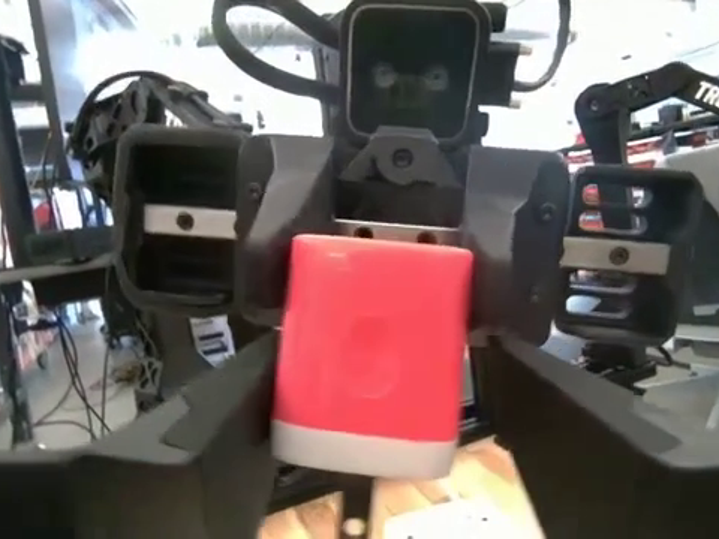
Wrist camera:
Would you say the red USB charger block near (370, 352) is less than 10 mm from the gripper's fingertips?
Nope.
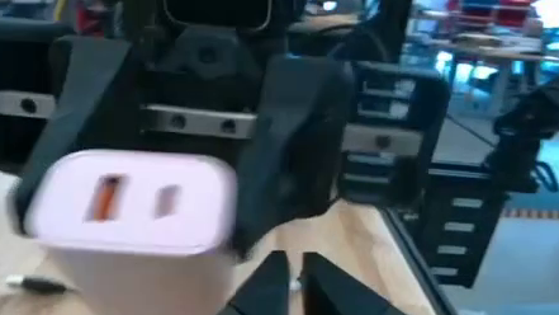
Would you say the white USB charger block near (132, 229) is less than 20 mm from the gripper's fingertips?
Nope.
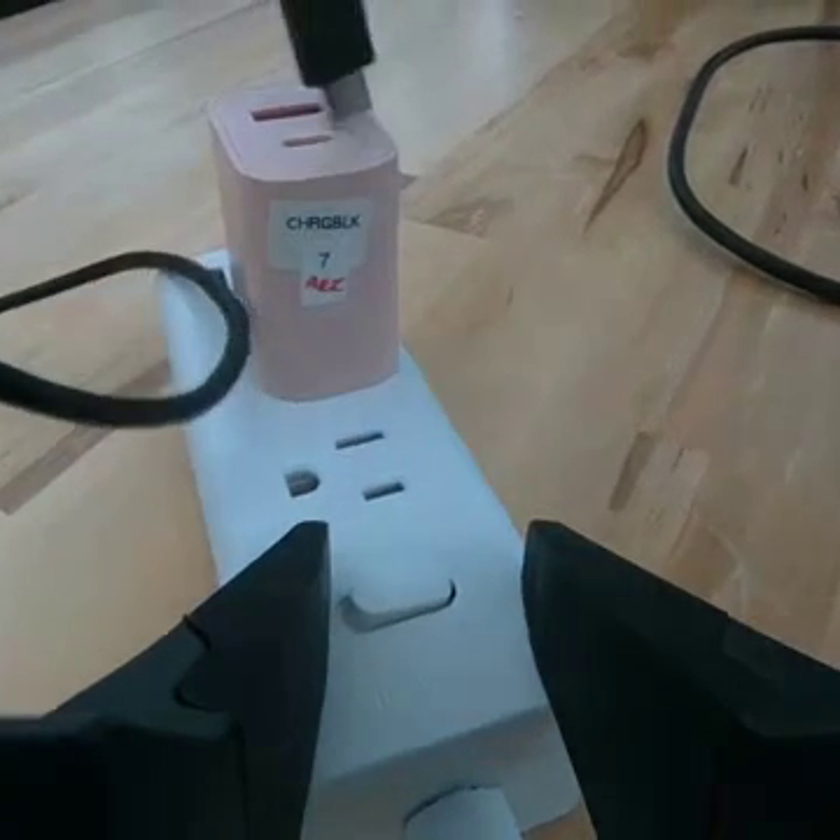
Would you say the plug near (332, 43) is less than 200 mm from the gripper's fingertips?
Yep.
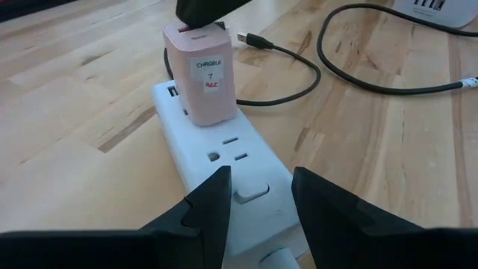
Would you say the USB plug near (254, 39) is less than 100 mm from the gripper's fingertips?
Nope.
